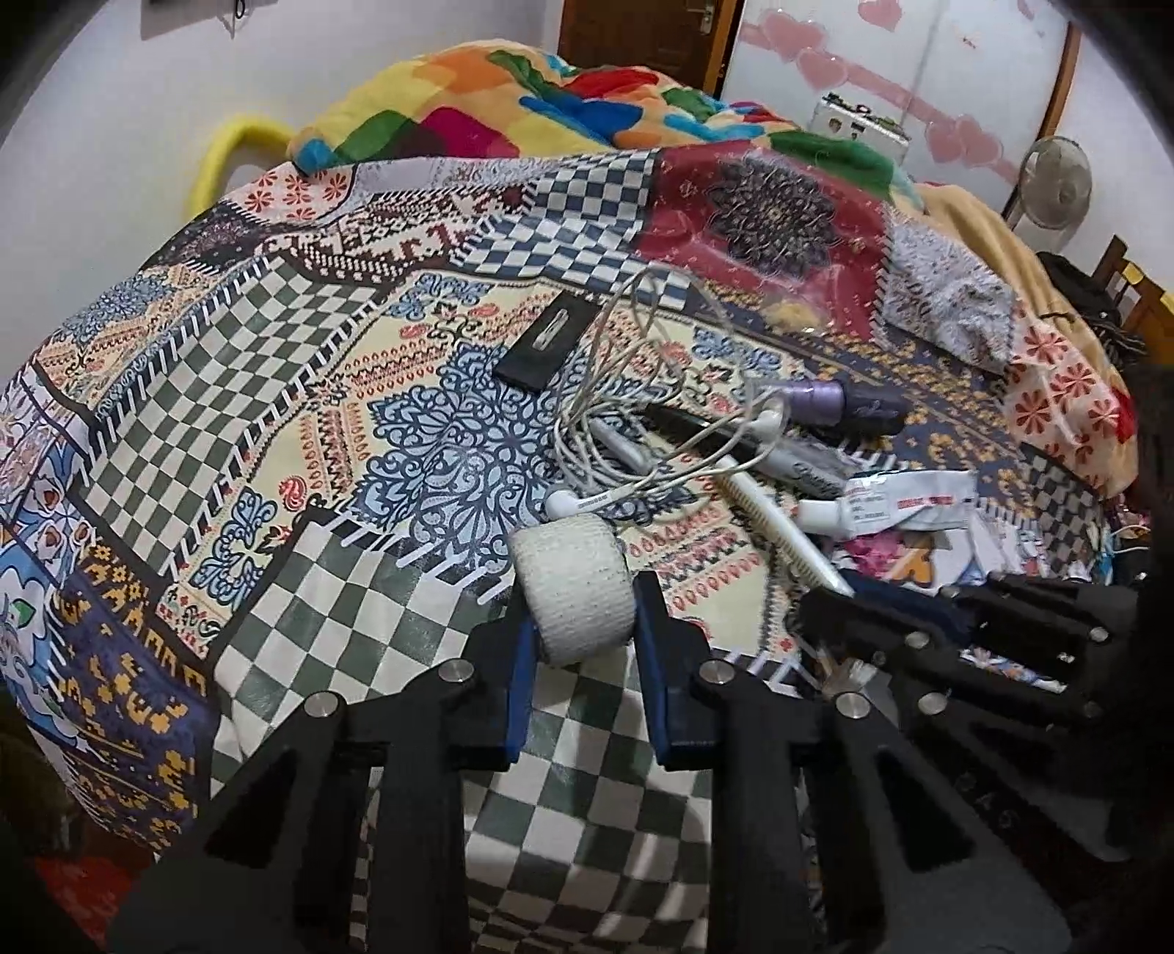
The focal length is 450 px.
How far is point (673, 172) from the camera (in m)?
0.307
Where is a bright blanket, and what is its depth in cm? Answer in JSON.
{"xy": [558, 96], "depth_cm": 47.1}
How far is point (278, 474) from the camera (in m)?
0.158
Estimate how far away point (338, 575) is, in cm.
13.5
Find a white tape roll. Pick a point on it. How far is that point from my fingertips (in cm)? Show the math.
Where the fingertips would meet: at (587, 590), depth ≈ 13.1 cm
White tape roll: at (577, 588), depth ≈ 9.9 cm
Forward = object depth - fingertip depth = 9.9 - 13.1 = -3.2 cm
Right of the fingertips ≈ -0.2 cm
Down from the fingertips ≈ -0.9 cm
Straight-line distance = √(forward² + right² + down²) = √((-3.2)² + (-0.2)² + (-0.9)²) = 3.3 cm
